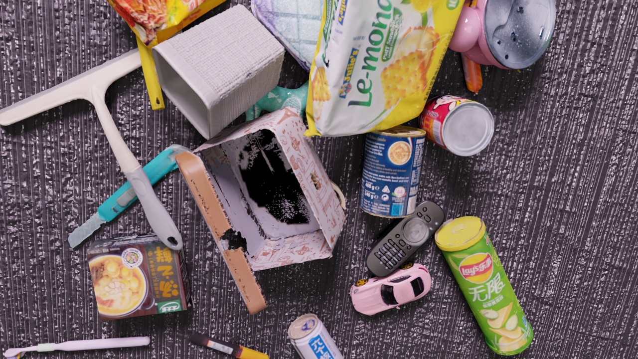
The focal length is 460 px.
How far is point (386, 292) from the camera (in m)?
0.66
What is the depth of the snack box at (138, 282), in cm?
61.7
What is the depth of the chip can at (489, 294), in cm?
67.2
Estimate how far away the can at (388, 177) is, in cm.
59.9
